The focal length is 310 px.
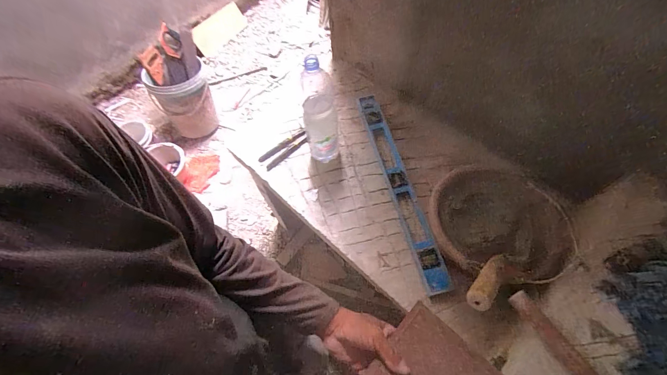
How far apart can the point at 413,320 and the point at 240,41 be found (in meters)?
2.429

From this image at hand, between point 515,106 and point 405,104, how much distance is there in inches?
11.72

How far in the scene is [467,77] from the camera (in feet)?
2.714

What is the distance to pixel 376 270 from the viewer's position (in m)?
0.740

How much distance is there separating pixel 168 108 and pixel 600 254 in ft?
6.475

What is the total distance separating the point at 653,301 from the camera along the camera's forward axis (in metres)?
0.482

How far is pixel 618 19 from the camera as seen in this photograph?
0.589 m

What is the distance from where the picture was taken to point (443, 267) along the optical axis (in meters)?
0.716

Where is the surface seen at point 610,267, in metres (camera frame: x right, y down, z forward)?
(0.475, 0.138, 0.526)

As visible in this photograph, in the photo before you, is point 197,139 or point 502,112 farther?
point 197,139

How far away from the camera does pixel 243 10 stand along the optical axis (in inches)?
95.71

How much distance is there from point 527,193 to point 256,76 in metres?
2.004

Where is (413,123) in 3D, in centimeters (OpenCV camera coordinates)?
(24.9, -19.8, 95.1)

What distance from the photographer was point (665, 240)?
1.806ft

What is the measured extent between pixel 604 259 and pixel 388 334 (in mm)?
409

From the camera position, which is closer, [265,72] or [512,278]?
[512,278]

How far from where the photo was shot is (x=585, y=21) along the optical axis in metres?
0.613

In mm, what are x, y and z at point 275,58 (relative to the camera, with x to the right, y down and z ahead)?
(-421, -939, 2233)

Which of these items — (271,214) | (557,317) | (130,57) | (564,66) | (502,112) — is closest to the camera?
(557,317)

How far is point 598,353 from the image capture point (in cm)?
48.1

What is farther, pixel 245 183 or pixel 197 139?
pixel 197 139

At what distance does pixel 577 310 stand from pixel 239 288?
0.547 m

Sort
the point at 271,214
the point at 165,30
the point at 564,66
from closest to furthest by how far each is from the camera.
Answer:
the point at 564,66 < the point at 271,214 < the point at 165,30
